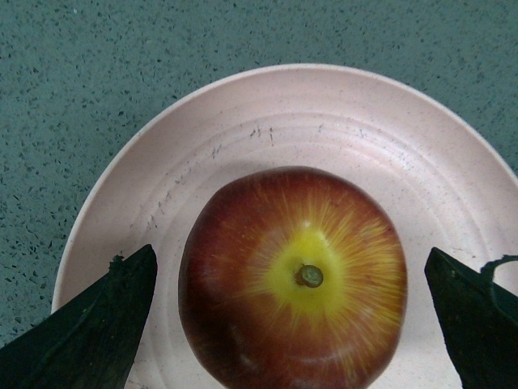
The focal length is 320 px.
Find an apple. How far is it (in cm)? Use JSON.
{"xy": [292, 281], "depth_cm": 8.8}
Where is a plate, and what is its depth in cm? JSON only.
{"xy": [353, 123], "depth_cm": 17.3}
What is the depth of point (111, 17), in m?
0.18
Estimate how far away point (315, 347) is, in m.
0.08
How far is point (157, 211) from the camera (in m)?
0.15
